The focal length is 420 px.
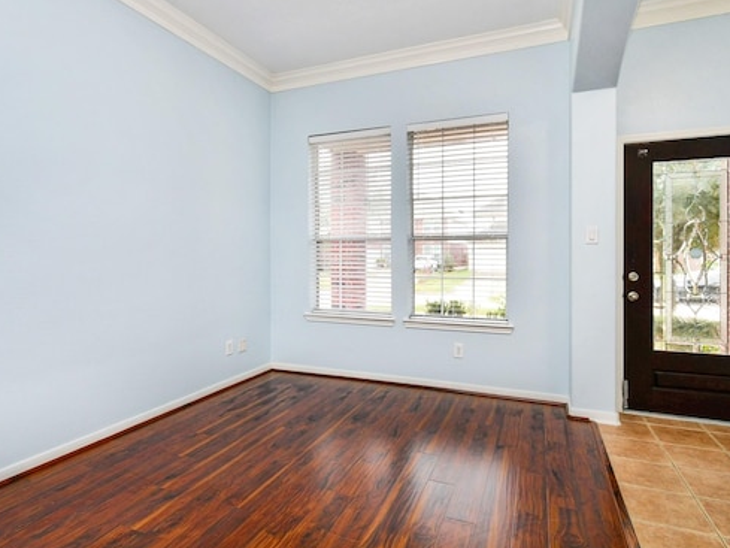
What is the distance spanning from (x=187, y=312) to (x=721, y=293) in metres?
4.10

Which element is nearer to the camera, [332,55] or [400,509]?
[400,509]

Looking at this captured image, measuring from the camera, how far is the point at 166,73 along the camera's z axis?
10.4ft

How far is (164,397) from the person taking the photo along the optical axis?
324 centimetres

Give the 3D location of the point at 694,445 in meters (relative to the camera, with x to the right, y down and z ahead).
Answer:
(2.15, 1.12, 2.74)

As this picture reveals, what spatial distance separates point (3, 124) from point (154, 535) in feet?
7.32

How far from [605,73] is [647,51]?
605 millimetres

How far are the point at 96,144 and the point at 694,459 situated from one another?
423cm

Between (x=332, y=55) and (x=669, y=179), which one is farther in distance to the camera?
(x=332, y=55)

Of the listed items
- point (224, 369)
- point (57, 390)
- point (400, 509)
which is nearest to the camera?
point (400, 509)

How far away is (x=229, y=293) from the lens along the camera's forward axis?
3.87 meters

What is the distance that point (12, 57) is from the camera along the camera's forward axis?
224 cm

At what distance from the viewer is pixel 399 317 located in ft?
13.0

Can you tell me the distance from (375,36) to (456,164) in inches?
50.9

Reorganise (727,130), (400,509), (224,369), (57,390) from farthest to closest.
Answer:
(224,369) > (727,130) > (57,390) > (400,509)

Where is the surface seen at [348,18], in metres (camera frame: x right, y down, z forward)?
(-0.13, -2.01, 3.26)

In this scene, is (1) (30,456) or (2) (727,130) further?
(2) (727,130)

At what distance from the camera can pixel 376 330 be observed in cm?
406

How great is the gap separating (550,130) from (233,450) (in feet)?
11.0

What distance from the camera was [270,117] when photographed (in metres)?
4.39

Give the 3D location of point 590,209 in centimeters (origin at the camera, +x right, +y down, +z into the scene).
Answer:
(170, -49, 314)

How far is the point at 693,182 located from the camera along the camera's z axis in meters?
3.11

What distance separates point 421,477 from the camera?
7.62 feet
